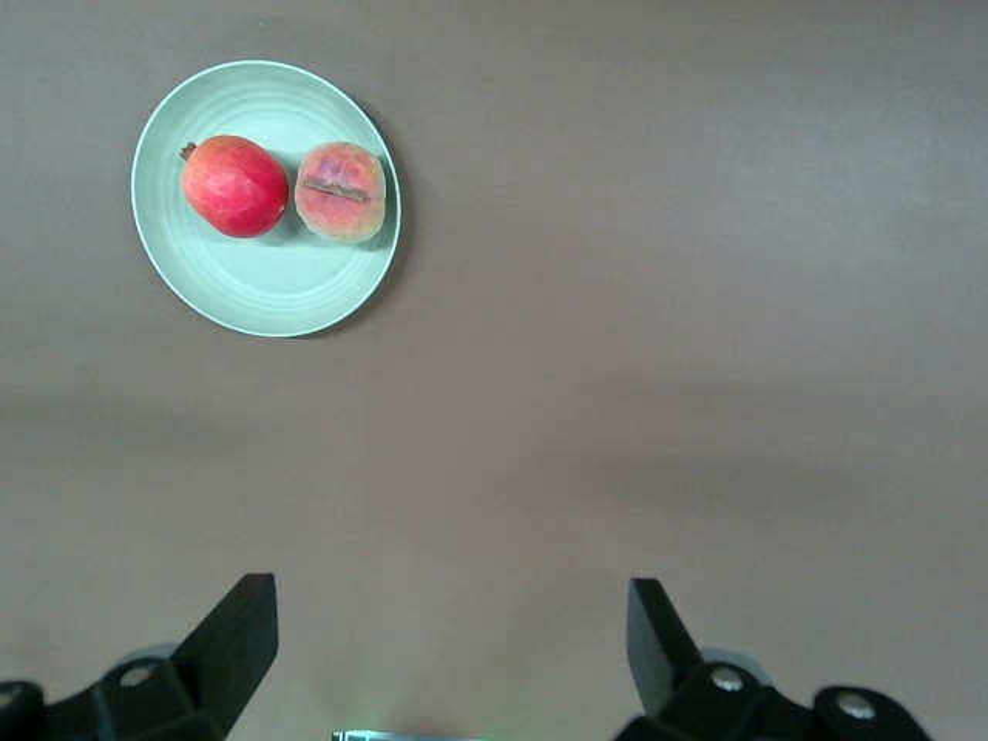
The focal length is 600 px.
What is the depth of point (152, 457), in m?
0.582
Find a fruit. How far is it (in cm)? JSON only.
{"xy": [235, 184], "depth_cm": 45.6}
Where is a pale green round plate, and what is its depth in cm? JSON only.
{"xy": [280, 284], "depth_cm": 54.1}
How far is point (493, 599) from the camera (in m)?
0.625
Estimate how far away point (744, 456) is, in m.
0.590
